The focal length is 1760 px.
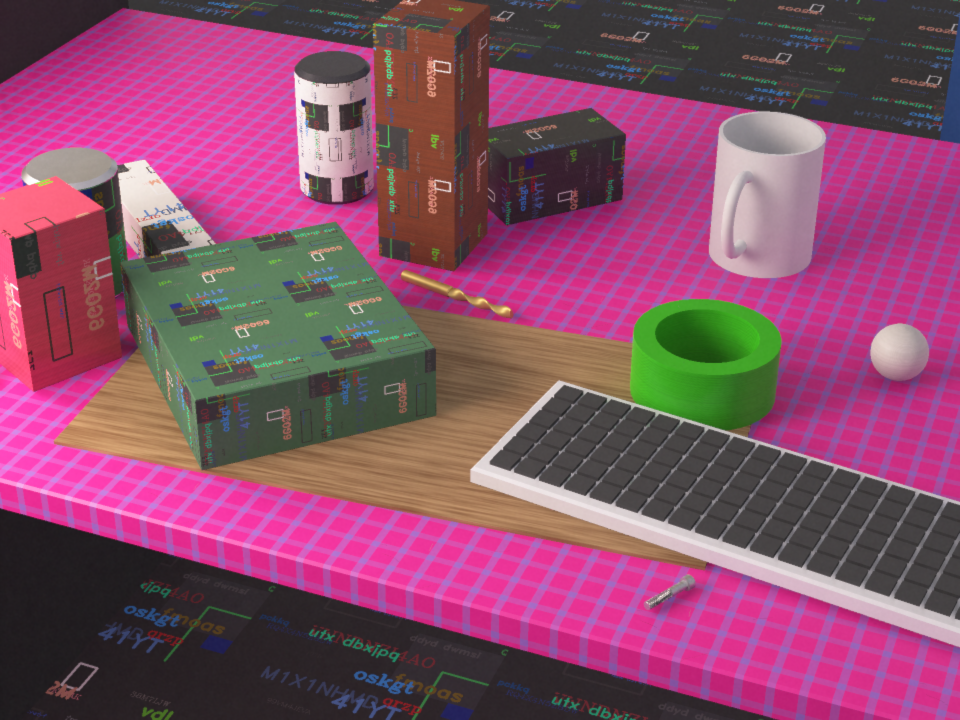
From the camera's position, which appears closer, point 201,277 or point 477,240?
point 201,277

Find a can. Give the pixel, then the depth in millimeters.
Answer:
(334,127), 1526 millimeters

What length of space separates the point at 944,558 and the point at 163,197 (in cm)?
72.5

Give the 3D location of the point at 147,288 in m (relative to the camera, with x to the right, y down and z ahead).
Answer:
(-0.248, -0.053, 1.316)

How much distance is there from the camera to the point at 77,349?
1316 mm

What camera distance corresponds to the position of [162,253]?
55.42 inches

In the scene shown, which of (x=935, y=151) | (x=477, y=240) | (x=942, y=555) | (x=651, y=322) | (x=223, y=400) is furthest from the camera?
(x=935, y=151)

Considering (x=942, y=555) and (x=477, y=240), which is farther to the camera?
(x=477, y=240)

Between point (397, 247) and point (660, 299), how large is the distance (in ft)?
0.738

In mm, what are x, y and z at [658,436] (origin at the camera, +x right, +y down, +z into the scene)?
(124, 53, 1228)

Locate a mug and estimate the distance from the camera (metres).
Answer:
(766, 194), 1.421 metres

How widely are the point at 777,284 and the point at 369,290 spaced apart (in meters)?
0.355

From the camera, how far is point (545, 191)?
1538 mm

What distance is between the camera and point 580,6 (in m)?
4.101

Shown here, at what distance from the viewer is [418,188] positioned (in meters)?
1.439

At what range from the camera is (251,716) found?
209.4cm

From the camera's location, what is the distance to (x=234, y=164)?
163.8 cm

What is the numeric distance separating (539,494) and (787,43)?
2.919 metres

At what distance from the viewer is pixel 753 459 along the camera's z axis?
1205 millimetres
